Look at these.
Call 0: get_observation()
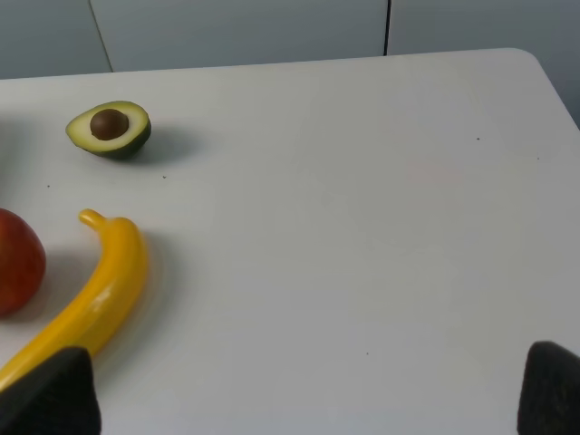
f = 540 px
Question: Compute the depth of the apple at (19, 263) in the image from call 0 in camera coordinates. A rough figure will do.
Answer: 413 millimetres

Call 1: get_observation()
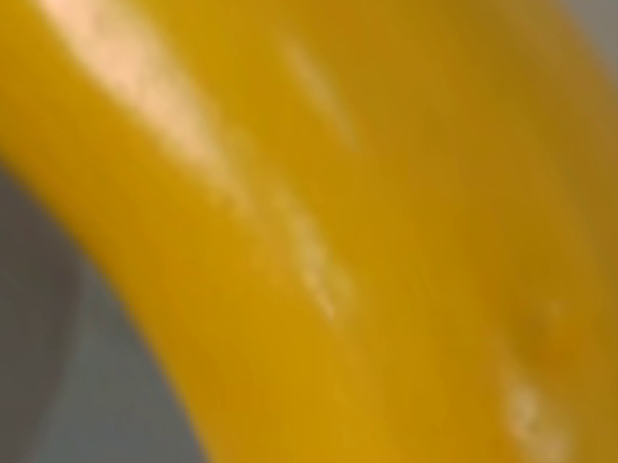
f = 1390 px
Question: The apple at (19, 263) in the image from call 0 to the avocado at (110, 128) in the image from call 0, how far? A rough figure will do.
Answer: 168 millimetres

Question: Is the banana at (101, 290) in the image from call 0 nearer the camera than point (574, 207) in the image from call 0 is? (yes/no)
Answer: yes

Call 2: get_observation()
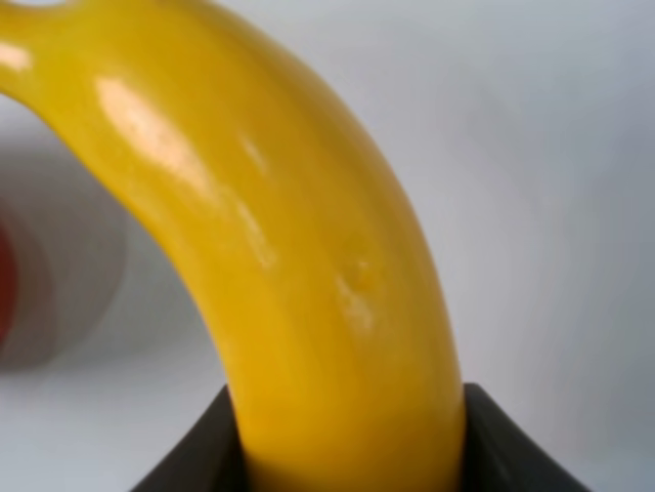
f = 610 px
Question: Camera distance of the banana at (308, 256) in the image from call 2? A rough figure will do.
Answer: 78 millimetres

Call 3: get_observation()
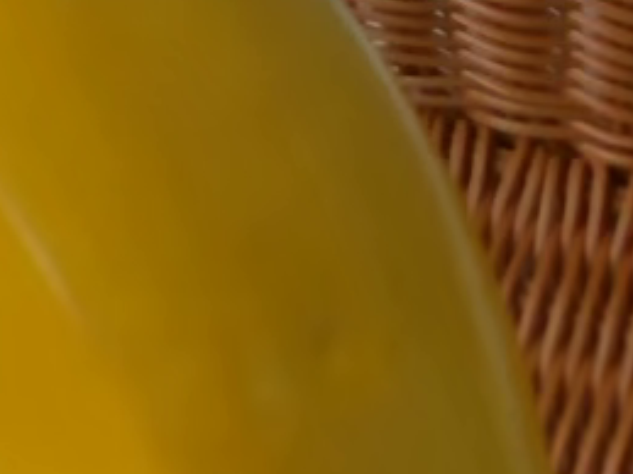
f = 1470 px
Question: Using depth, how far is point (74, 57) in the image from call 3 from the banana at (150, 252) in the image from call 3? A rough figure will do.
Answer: 11 millimetres

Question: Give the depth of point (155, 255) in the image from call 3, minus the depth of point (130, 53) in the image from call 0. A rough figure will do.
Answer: -684 millimetres

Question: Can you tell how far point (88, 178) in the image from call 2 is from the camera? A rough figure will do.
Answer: 178 millimetres

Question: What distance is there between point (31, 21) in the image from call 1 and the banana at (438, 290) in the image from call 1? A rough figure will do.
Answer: 27 millimetres

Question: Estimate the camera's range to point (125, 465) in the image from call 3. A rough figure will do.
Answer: 79 millimetres

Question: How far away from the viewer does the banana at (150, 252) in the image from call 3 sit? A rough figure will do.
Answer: 77 millimetres

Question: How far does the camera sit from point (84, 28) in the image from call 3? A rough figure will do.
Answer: 76 millimetres

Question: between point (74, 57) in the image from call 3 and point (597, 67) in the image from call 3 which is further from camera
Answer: point (597, 67) in the image from call 3

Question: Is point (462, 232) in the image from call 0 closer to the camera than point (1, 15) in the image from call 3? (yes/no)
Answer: no

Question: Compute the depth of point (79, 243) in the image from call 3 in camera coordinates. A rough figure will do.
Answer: 77 millimetres

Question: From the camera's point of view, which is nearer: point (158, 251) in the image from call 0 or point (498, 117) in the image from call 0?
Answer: point (158, 251) in the image from call 0

